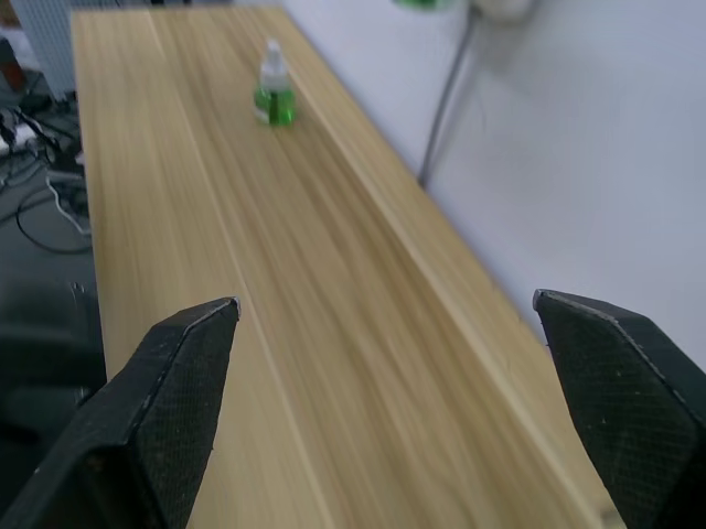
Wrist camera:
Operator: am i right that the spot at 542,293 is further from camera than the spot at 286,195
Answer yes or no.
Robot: no
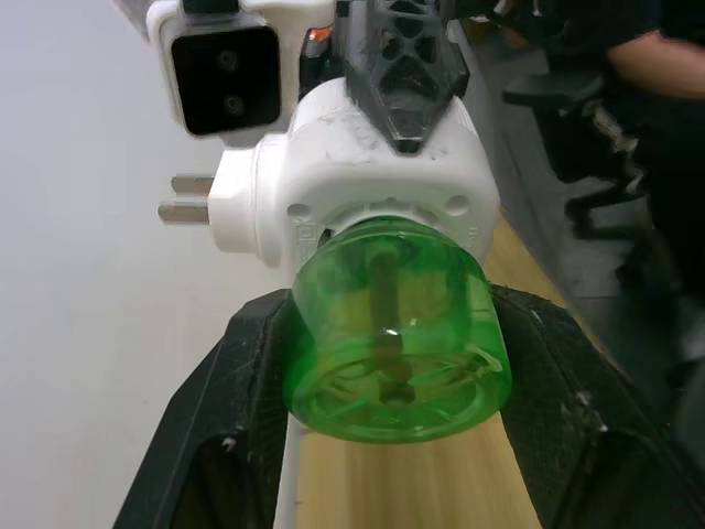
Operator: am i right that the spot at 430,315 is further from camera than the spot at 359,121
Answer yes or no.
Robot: no
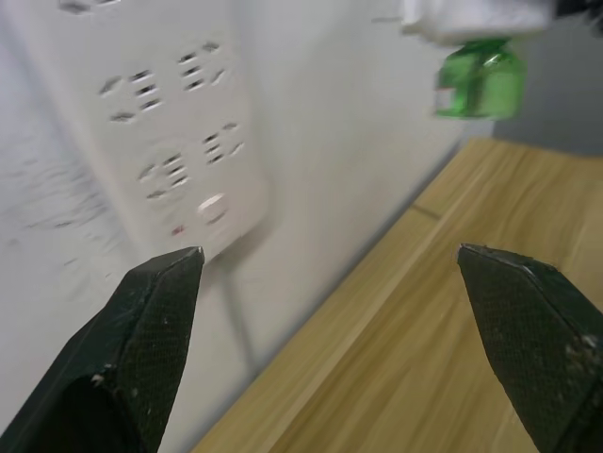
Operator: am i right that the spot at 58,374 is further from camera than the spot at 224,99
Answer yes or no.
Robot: no
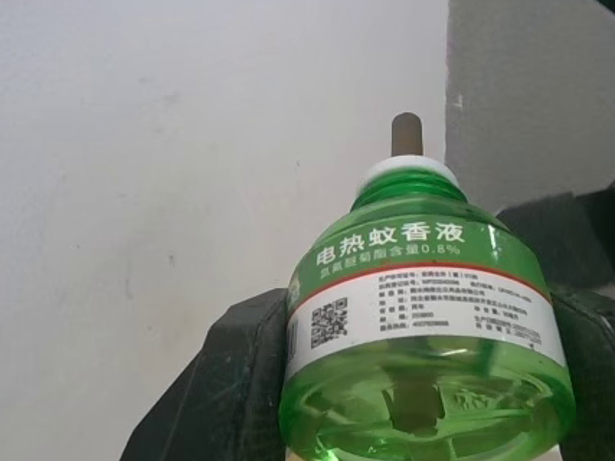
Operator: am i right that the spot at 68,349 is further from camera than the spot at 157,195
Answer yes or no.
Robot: no
